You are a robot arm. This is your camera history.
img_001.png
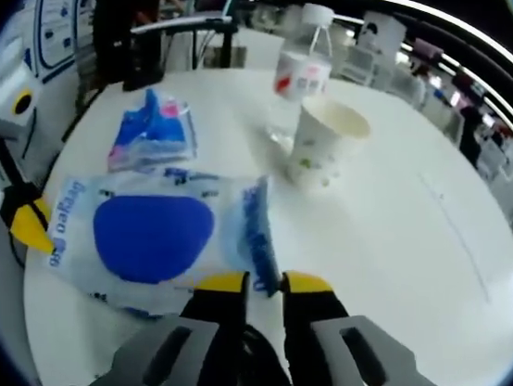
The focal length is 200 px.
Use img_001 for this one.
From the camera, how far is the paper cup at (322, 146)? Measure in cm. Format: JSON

{"result_cm": 14.8}

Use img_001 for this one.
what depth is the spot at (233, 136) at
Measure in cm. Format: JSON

{"result_cm": 24.2}

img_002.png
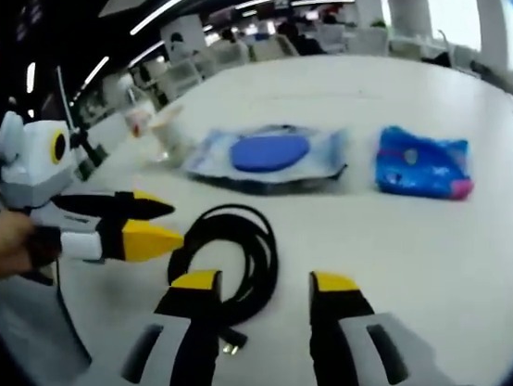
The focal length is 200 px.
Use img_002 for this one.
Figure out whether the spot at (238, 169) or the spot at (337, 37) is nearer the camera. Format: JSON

{"result": "spot at (238, 169)"}

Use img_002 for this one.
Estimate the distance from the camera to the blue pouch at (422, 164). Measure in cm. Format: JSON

{"result_cm": 15.9}

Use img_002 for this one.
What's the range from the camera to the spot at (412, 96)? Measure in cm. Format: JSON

{"result_cm": 29.2}

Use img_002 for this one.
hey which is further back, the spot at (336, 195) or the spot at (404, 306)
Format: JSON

{"result": "spot at (336, 195)"}

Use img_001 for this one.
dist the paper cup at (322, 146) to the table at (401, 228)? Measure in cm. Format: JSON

{"result_cm": 14.6}

